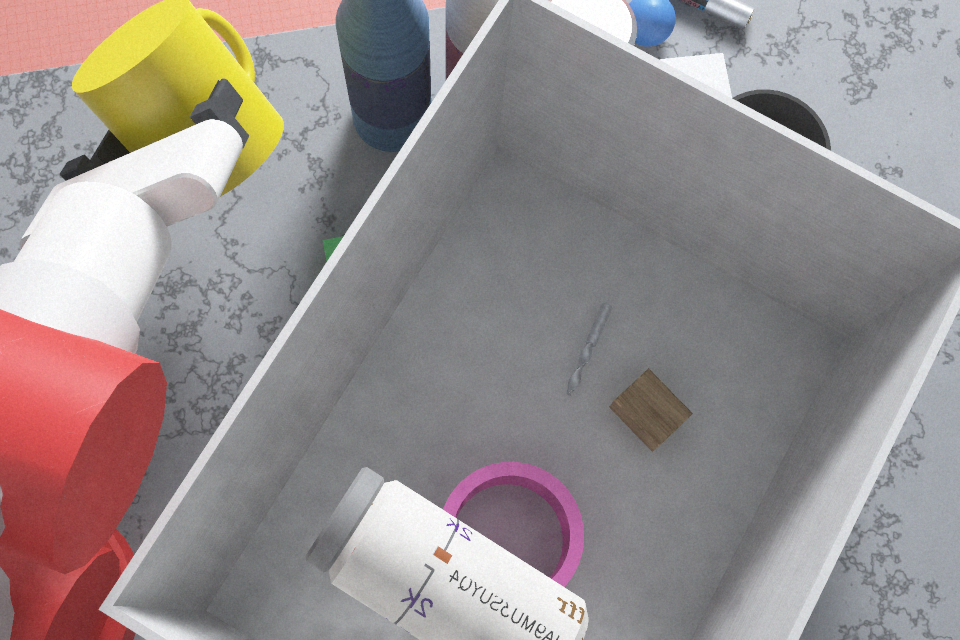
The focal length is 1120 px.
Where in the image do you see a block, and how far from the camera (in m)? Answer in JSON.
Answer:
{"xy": [650, 410], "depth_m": 0.768}

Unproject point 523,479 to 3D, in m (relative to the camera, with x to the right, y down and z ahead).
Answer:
(0.029, 0.106, 0.743)

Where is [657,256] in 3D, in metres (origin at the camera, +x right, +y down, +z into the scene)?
(0.131, -0.047, 0.825)

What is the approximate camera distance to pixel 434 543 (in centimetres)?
59.7

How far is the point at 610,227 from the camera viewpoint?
0.829 metres

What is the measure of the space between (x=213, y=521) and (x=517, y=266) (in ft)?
0.977

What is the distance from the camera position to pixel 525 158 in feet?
2.730

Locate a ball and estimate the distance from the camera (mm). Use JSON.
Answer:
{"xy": [653, 21], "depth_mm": 838}

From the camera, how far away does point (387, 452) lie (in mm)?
781

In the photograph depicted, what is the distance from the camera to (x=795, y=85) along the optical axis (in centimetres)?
86.8

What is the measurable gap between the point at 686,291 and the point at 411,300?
0.201 metres

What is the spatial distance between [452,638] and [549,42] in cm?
34.5

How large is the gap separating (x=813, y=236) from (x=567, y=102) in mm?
176

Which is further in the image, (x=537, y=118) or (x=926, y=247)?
(x=537, y=118)

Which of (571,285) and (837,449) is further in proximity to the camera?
(571,285)

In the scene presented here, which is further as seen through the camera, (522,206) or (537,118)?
(522,206)

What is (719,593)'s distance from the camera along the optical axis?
0.746 m

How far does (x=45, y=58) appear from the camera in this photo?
73.58 inches

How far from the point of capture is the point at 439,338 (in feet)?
2.636
